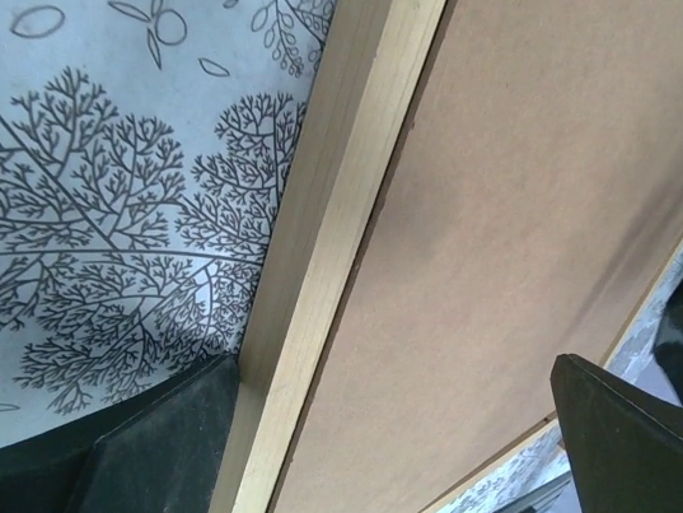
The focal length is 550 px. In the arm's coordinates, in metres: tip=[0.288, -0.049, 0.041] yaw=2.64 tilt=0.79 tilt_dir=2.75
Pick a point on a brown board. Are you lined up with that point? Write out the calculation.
Brown board: at (602, 82)
Spot straight below the gripper: (347, 319)
Error right in the image ≈ 0.131 m
Error up in the image ≈ 0.028 m
Image right, in the arm's axes = (cos(yaw), sin(yaw)) = (cos(2.64), sin(2.64)) = (-0.877, 0.481)
Image up, in the arm's axes = (-sin(yaw), cos(yaw)) = (-0.481, -0.877)
Move = error right · image right + error up · image up = 0.131 · (-0.877, 0.481) + 0.028 · (-0.481, -0.877) = (-0.128, 0.038) m
Goal = tip + move = (0.288, -0.049) + (-0.128, 0.038) = (0.160, -0.011) m
Distance to move = √((-0.128)² + 0.038²) = 0.134 m
Lined up (within 0.02 m)? 0.134 ≥ 0.02, so no
